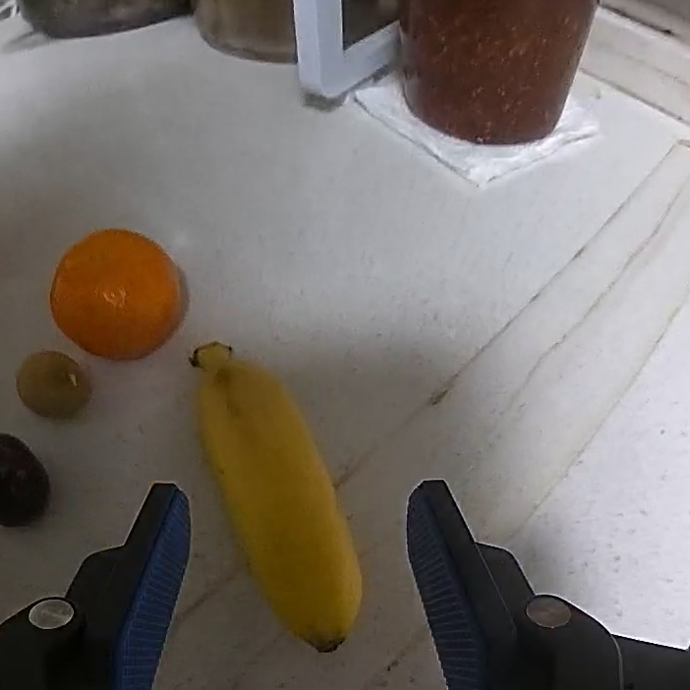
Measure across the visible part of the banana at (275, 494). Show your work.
Real size ≈ 3.0 cm
Edges: (225, 514), (329, 473)
Size in the image = √((329 - 225)² + (514 - 473)²) = 112 px
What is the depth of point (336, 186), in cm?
26.6
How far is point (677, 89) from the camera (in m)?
0.290
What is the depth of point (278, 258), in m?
0.238
